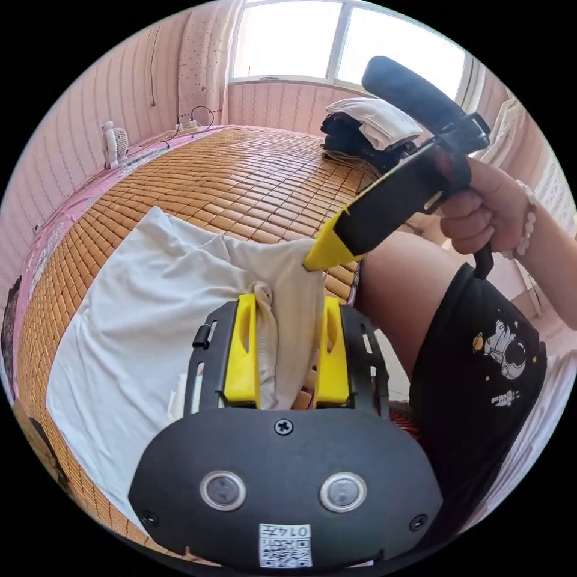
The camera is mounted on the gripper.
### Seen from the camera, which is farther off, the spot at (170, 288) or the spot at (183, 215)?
the spot at (183, 215)

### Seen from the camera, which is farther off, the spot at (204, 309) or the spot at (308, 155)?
the spot at (308, 155)

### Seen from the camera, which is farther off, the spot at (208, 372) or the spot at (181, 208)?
the spot at (181, 208)

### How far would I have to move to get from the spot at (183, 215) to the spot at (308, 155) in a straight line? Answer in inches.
18.4 in

